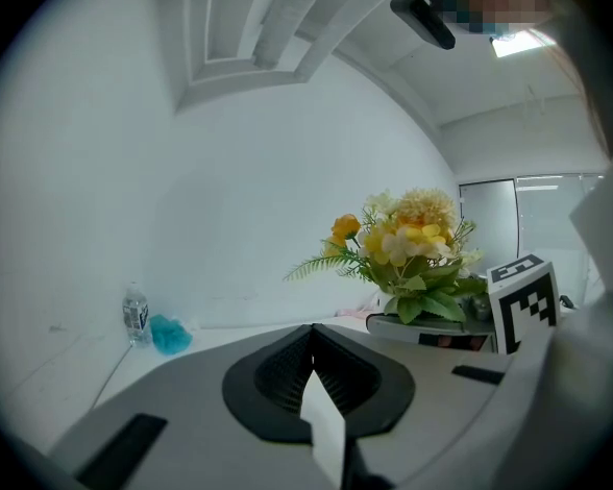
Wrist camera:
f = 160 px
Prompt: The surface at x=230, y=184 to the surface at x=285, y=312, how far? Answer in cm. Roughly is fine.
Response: 53 centimetres.

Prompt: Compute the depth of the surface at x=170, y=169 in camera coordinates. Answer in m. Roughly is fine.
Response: 0.39 metres.

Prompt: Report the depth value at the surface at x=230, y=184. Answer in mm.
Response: 490 millimetres.

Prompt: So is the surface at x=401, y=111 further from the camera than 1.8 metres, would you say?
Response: No.

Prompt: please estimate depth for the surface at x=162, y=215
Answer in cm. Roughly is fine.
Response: 39 centimetres.

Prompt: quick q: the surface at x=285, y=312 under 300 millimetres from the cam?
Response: No.

